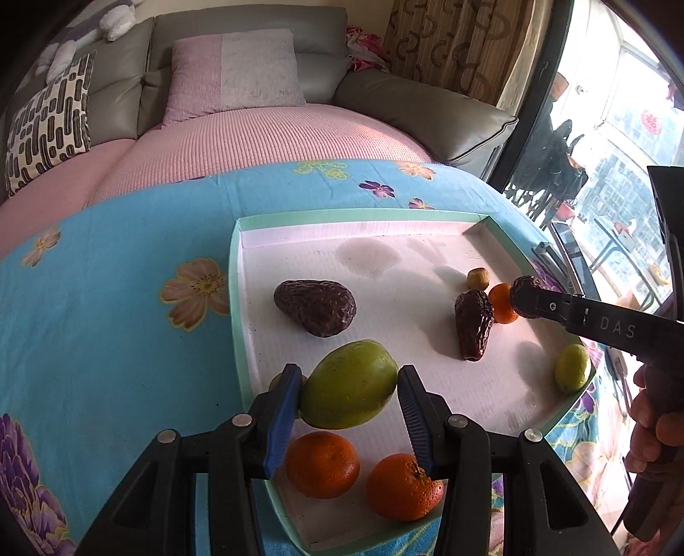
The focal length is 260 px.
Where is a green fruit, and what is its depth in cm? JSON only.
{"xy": [350, 387], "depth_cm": 10.3}
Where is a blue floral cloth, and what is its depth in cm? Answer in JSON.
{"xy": [139, 309], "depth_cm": 16.0}
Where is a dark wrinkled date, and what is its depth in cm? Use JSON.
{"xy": [473, 309], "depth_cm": 17.9}
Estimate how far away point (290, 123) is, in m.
0.450
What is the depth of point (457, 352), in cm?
18.7
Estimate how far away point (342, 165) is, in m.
0.357
